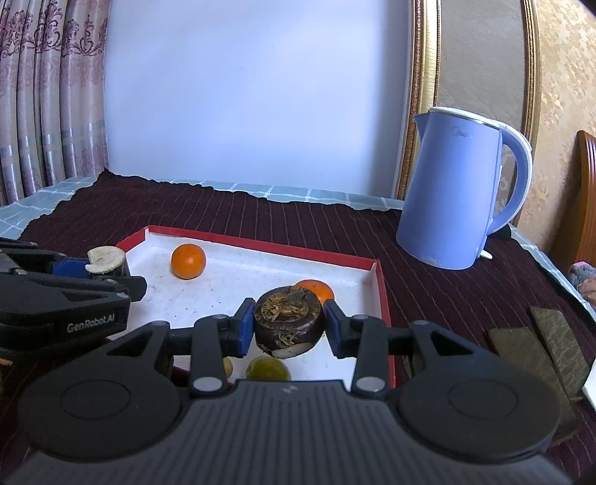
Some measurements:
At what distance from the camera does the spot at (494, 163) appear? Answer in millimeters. about 317 mm
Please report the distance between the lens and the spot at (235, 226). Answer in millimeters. about 457 mm
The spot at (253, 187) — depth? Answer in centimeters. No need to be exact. about 66 cm
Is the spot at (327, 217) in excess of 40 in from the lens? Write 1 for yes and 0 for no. 0
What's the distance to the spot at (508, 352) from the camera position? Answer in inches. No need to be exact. about 8 in
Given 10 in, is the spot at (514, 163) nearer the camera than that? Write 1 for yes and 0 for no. 0
